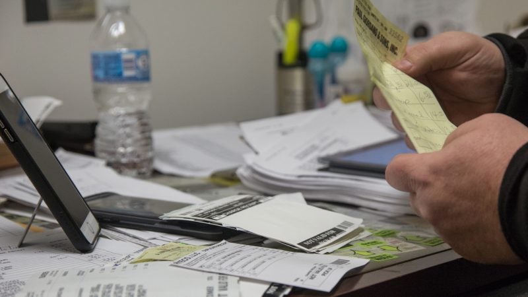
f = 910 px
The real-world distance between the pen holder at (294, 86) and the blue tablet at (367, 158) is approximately 48.4 centimetres.
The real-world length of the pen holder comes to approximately 9.2 centimetres.
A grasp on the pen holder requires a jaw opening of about 5.7 centimetres.
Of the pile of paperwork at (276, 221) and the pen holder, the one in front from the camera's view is the pile of paperwork.
